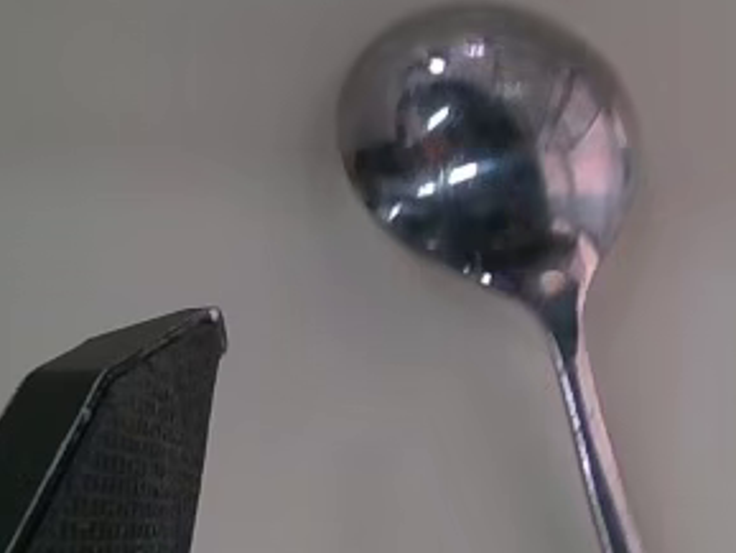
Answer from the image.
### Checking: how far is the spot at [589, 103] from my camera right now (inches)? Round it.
6 in.

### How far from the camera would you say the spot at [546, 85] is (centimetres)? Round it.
16 cm.

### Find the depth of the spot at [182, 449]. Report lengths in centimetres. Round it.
9 cm.

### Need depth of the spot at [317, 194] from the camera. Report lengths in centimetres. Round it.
15 cm.

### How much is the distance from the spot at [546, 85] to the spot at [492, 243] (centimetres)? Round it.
3 cm.

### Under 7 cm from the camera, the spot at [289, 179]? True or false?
False.

